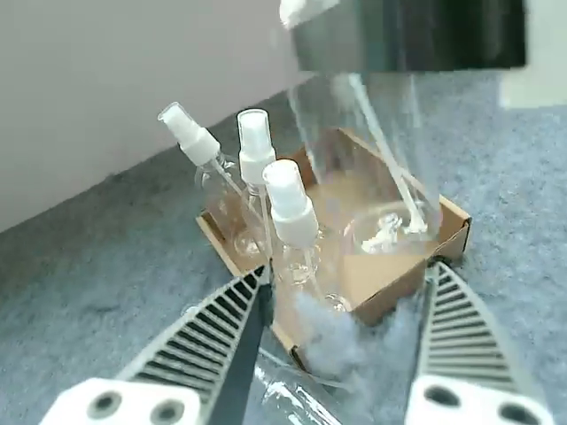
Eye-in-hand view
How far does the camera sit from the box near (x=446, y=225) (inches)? 11.5in
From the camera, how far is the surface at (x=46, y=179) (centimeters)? 45.5cm
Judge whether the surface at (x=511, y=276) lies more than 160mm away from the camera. yes
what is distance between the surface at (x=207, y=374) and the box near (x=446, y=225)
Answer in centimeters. 24.6cm
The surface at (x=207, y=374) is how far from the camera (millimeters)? 87mm
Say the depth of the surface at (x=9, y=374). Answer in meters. 0.330m
